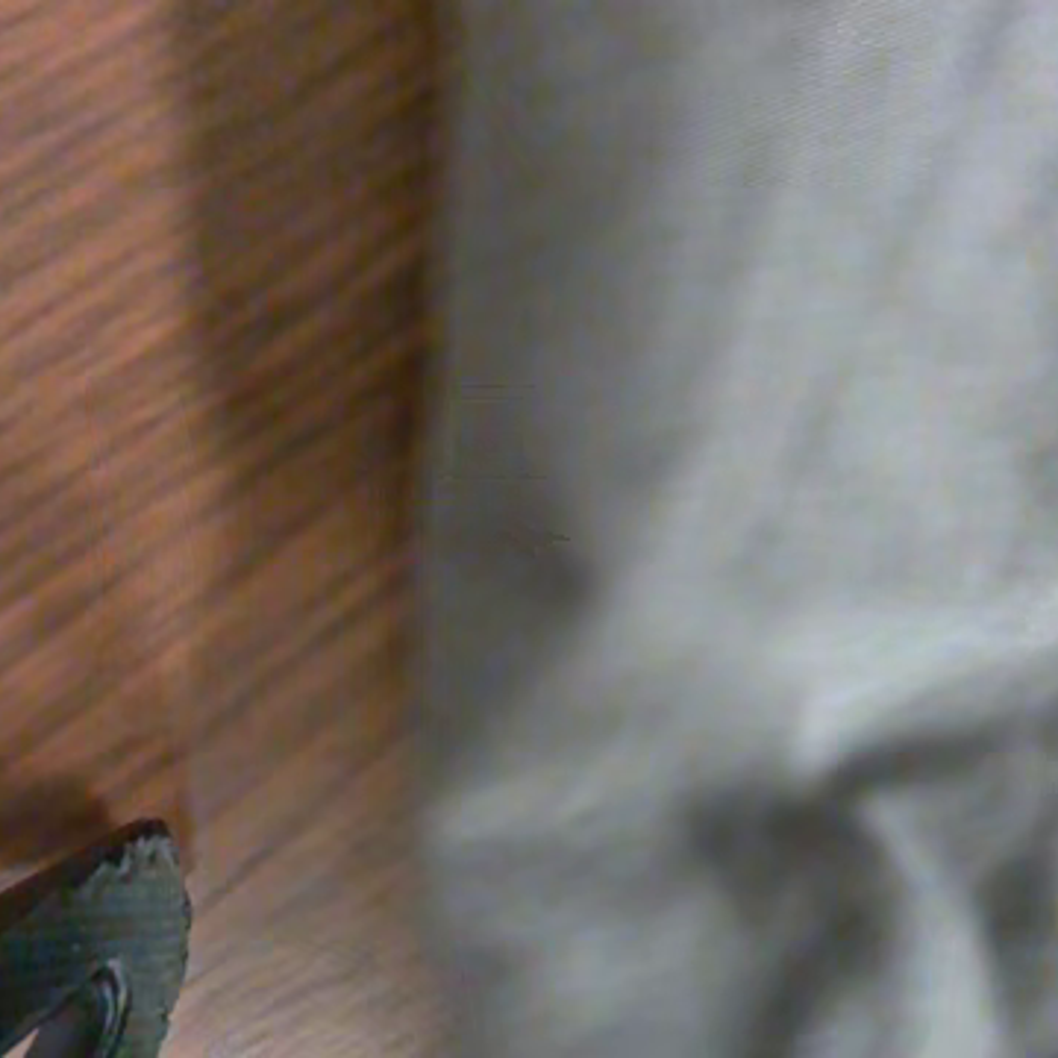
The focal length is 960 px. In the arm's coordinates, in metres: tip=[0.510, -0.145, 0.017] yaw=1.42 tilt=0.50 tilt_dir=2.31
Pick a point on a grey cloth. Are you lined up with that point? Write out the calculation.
Grey cloth: at (1012, 468)
Spot straight below the gripper: (576, 786)
Offset right in the image ≈ 0.065 m
Offset up in the image ≈ 0.040 m
Image right, in the arm's axes = (cos(yaw), sin(yaw)) = (cos(1.42), sin(1.42)) = (0.150, 0.989)
Image up, in the arm's axes = (-sin(yaw), cos(yaw)) = (-0.989, 0.150)
Move = offset right × image right + offset up × image up = 0.065 × (0.150, 0.989) + 0.040 × (-0.989, 0.150) = (-0.030, 0.070) m
Goal = tip + move = (0.510, -0.145) + (-0.030, 0.070) = (0.480, -0.075) m
Length of the move = √((-0.030)² + 0.070²) = 0.076 m
Lined up (within 0.02 m)? 0.076 ≥ 0.02, so no
